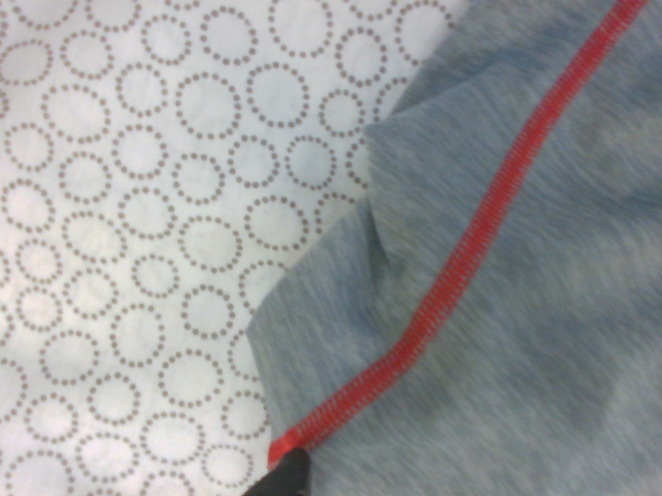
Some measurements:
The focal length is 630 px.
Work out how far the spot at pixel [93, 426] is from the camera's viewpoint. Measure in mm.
That's 191 mm.

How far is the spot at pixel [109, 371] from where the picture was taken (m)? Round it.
It's about 0.19 m away.

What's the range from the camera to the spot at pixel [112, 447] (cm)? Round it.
Close to 19 cm.

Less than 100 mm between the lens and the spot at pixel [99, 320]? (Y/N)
N

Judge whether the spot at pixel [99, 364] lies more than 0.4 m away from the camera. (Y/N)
N

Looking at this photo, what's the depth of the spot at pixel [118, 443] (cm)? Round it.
19 cm or so.

